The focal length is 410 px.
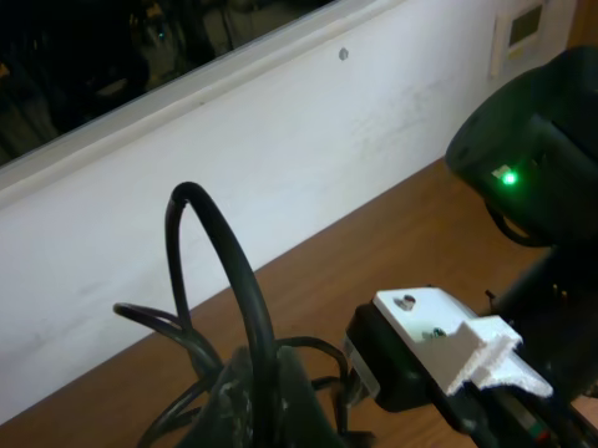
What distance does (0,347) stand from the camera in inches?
23.61

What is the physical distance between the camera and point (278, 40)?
597mm

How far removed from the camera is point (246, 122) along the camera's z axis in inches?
24.39

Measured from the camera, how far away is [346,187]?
82.3cm

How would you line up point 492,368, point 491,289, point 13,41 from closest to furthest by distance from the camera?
point 492,368 → point 13,41 → point 491,289

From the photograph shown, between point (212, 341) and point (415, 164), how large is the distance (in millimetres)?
561

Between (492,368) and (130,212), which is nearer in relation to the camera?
(492,368)

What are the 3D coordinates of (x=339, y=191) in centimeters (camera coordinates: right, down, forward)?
(7.9, -6.6, 81.6)

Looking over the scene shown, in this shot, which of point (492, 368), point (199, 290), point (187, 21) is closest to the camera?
point (492, 368)

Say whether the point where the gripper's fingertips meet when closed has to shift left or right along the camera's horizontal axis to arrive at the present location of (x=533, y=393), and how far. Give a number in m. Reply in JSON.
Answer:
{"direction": "right", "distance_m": 0.112}

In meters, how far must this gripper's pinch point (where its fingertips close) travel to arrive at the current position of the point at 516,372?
0.133

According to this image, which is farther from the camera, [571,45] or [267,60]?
[571,45]

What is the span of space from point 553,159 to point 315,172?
1.942 feet

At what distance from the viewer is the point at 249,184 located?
68.8 centimetres

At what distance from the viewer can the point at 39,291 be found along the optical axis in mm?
585

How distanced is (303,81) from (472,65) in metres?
0.396

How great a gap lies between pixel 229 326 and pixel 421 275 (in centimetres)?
35.7

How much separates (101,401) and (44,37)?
0.583m

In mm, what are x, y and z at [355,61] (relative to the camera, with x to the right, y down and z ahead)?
(91, -266, 667)

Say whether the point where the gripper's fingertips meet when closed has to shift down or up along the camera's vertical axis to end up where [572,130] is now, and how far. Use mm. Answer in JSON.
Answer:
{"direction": "up", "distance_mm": 71}

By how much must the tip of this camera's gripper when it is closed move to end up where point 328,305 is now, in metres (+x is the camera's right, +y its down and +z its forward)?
(0.058, 0.112, 0.633)

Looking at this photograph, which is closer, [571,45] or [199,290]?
[199,290]

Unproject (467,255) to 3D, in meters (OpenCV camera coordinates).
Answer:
(0.301, 0.057, 0.743)

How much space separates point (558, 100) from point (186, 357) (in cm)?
68.5

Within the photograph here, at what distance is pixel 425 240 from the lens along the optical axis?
78.4 centimetres

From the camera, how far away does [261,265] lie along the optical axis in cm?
81.3

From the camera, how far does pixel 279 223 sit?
30.48 inches
